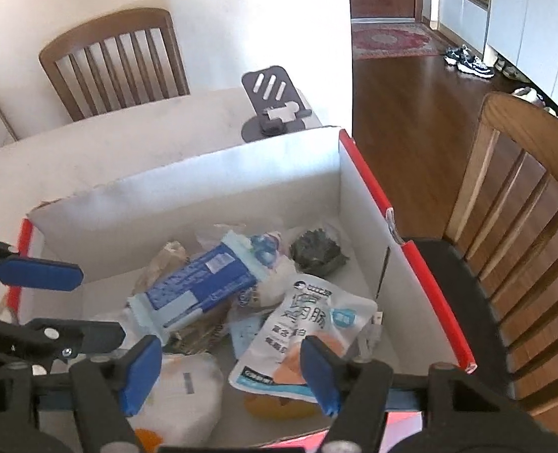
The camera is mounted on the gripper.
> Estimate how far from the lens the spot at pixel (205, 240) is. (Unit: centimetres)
30.3 cm
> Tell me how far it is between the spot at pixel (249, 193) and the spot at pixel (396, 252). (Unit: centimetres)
13.5 cm
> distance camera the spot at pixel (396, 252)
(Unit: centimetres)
22.4 cm
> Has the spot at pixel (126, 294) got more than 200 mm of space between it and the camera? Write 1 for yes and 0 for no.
1
